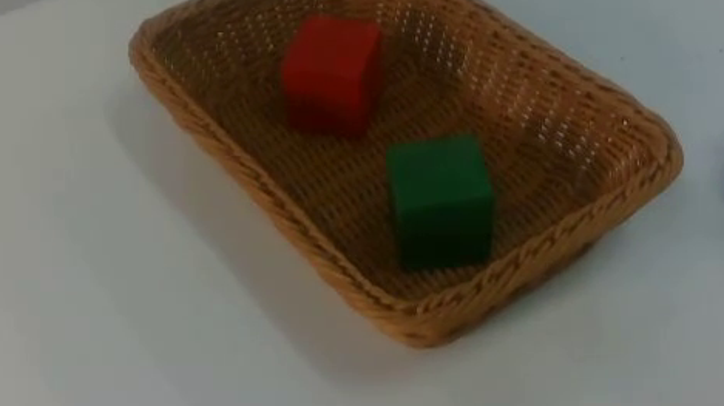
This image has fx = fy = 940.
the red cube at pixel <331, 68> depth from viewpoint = 54cm.
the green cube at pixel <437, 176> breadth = 5cm.
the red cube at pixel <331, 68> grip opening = 6cm.
